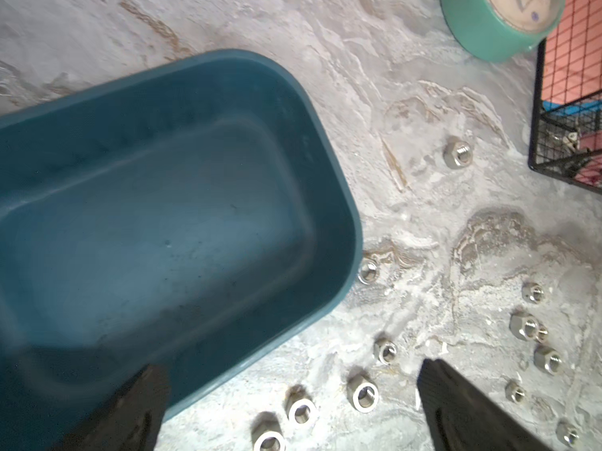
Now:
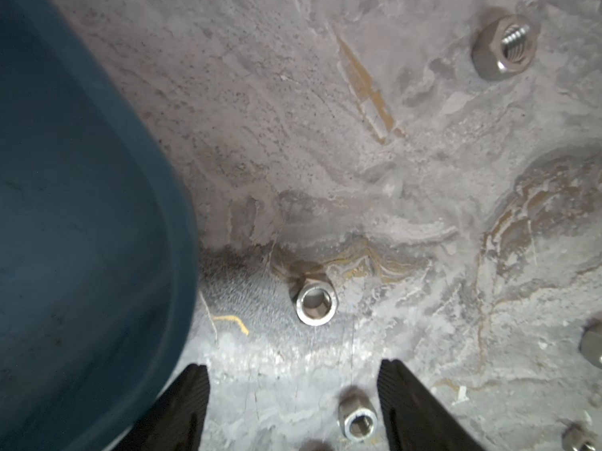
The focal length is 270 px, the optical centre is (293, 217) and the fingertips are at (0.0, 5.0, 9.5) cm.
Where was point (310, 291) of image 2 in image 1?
[366, 266]
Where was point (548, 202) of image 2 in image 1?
[484, 235]
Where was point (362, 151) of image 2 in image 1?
[391, 195]
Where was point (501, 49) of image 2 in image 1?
[456, 155]
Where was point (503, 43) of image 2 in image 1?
[458, 152]
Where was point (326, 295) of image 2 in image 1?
[373, 268]
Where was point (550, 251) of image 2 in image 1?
[488, 263]
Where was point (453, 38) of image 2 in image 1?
[434, 147]
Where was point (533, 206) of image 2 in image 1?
[477, 236]
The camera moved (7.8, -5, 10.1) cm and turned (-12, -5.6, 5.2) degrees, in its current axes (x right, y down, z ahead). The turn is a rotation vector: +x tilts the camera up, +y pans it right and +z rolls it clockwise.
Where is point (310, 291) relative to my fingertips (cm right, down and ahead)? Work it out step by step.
Match in image 1: (366, 266)
Lens distortion: small
Without the rotation = (366, 266) rotated by (12, 5.6, -5.2) degrees = (396, 201)
Shift in y = 201 - 291 = -90 px
Pixels from centre = 201 - 217 = -16 px
Depth = (focal length * move down - pixels from centre * move ahead) / shift = (270 * (-5) - (-16) * 10.1) / (-90) = (-1350 - (-161.6)) / (-90) = -1188.4 / (-90) = 13.2 cm
Right of the camera ~ 0.9 cm
Down from the camera ~ 3.4 cm
Offset = (right, down, depth) - fingertips = (0.9, 3.4, 13.2) - (0.0, 5.0, 9.5) = (0.9, -1.6, 3.7) cm
Would the fingertips close on that exact spot? no
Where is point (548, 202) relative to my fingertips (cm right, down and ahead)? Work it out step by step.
Match in image 1: (484, 235)
Lens distortion: small, but non-square pixels can throw off triangulation
Estimated depth ~ 15.3 cm
Right of the camera = (x - centre x) * depth / focal length = (548 - 293) * 15.3 / 270 = 14.4 cm
Down from the camera = (y - centre y) * depth / focal length = (202 - 217) * 15.3 / 270 = -0.8 cm
Offset = (right, down, depth) - fingertips = (14.4, -0.8, 15.3) - (0.0, 5.0, 9.5) = (14.4, -5.8, 5.8) cm
Would the fingertips close on that exact spot? no
